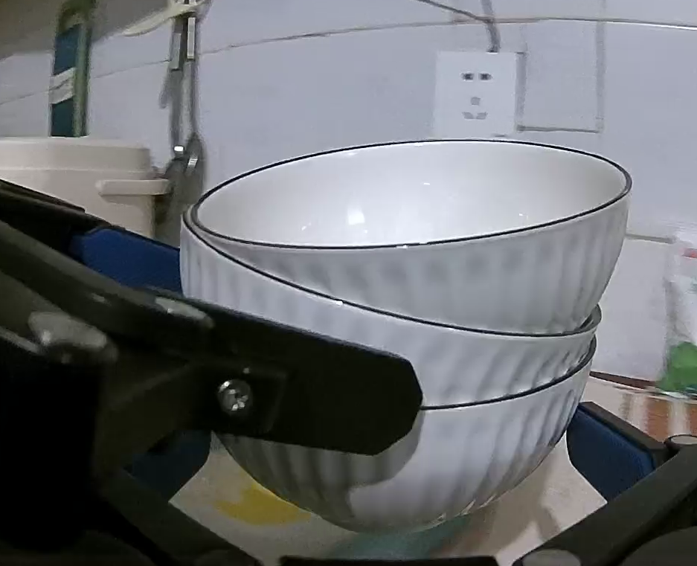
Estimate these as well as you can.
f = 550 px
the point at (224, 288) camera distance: 0.100 m.
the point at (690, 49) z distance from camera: 0.397 m.
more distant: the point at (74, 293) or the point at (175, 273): The point at (175, 273).
